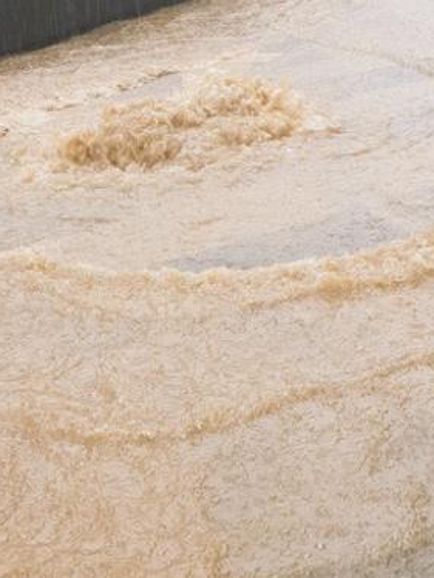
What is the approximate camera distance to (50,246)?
240 inches

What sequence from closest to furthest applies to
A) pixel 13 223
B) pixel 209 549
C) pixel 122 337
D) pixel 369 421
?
pixel 209 549, pixel 369 421, pixel 122 337, pixel 13 223

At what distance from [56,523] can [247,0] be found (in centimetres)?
1276

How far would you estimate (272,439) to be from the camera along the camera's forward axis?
13.3ft

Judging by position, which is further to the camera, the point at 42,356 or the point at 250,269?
the point at 250,269

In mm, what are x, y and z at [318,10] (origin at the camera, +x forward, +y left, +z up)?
(13988, -1373, 3775)

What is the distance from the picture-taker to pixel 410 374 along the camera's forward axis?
4.48m

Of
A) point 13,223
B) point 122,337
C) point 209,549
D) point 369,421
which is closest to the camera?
point 209,549

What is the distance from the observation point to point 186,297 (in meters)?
5.34

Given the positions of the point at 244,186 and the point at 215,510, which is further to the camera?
the point at 244,186

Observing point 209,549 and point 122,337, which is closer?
point 209,549

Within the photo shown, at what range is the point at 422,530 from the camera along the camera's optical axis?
3462 mm

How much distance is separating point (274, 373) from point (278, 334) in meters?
0.42

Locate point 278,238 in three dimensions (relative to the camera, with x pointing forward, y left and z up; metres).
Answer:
(6.06, -0.36, 0.30)

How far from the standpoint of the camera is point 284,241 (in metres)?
6.01

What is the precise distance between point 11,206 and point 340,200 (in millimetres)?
2196

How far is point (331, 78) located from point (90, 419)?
21.1ft

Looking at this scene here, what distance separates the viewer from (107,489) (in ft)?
12.3

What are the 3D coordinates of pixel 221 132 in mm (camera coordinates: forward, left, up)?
(8042, -33, 1229)

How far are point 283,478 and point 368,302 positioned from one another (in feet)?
5.39

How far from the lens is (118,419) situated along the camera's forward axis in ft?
13.8

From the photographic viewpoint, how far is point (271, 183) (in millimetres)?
7084

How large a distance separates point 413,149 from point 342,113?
3.96 feet
